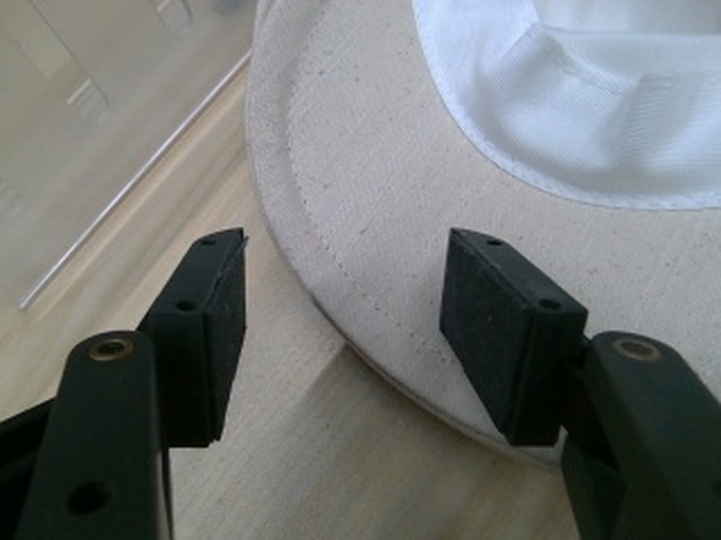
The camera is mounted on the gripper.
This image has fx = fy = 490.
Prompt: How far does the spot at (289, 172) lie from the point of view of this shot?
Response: Roughly 124 mm.

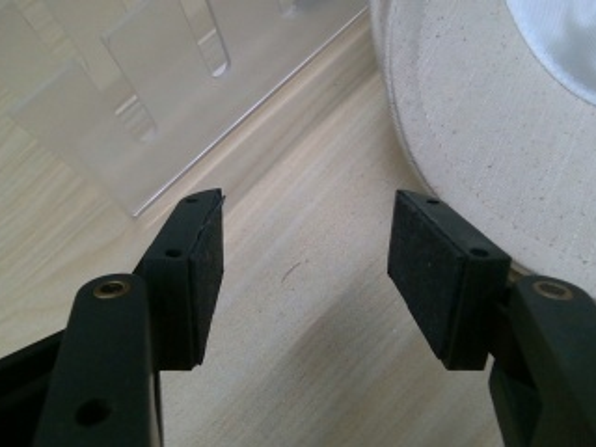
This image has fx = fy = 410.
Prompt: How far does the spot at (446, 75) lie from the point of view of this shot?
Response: Roughly 142 mm.

